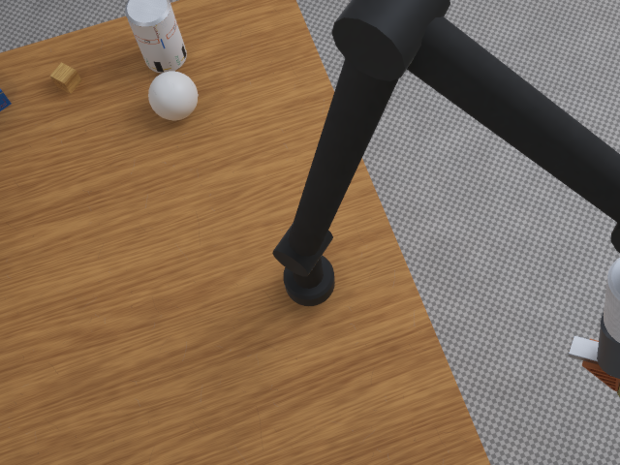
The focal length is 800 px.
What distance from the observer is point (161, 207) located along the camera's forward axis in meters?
1.17

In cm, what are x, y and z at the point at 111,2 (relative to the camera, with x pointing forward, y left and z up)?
(210.6, 51.5, 59.9)

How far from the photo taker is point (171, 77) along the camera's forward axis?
1173 mm

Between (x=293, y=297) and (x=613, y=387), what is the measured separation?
1.487ft

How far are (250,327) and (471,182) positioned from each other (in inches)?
35.50

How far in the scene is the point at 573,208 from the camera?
1784 millimetres

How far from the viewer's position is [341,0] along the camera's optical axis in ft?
6.77

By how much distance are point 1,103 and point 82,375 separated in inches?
17.91

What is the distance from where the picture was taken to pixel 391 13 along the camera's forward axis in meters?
0.47

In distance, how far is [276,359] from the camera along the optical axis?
1065 millimetres

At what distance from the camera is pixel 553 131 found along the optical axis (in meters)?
0.53

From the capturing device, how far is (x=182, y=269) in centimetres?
112.7

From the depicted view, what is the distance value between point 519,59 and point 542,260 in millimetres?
534

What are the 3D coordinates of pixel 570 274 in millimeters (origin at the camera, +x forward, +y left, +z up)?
(1721, -567, -92)

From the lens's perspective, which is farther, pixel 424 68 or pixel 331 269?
pixel 331 269
